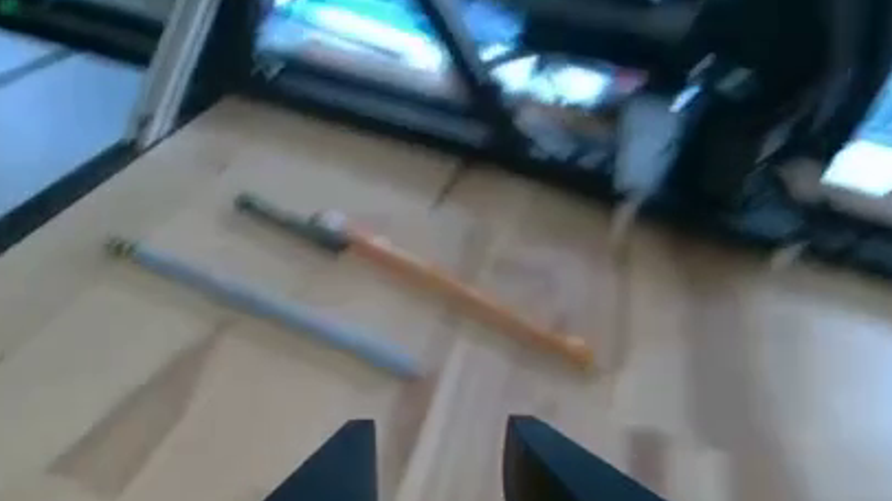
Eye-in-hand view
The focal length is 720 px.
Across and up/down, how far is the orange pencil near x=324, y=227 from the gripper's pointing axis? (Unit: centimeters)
3.5 centimeters to the left, 3.8 centimeters down
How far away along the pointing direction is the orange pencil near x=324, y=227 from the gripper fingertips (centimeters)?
Approx. 31.5 centimeters
